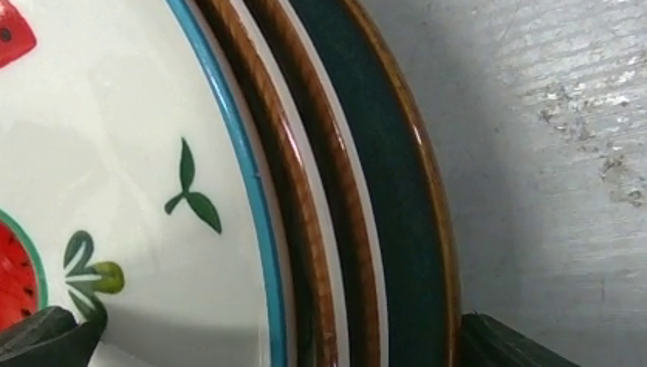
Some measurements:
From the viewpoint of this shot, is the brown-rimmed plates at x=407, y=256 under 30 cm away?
Yep.
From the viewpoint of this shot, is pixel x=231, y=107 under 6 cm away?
Nope.
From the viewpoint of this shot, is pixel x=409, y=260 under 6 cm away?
Nope.
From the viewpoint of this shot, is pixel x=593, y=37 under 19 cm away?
Yep.
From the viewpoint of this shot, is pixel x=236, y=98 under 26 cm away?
Yep.
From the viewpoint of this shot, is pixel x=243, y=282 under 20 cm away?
Yep.
